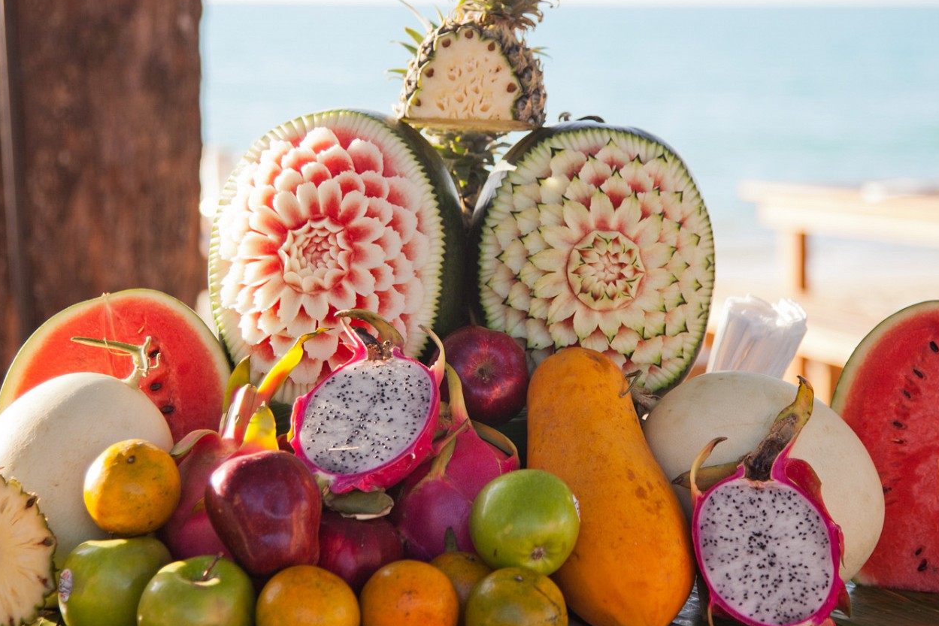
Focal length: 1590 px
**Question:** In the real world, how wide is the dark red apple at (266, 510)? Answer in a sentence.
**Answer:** From the image, the width of the dark red apple at (266, 510) is estimated at 75 mm.

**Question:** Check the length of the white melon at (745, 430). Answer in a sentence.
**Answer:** The real-world length of the white melon at (745, 430) comes to approximately 172 mm.

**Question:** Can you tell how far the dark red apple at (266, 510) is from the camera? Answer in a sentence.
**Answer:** In this image, the depth of the dark red apple at (266, 510) is roughly 982 mm.

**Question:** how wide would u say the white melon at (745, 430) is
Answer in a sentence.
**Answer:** The true width of the white melon at (745, 430) is 117 mm.

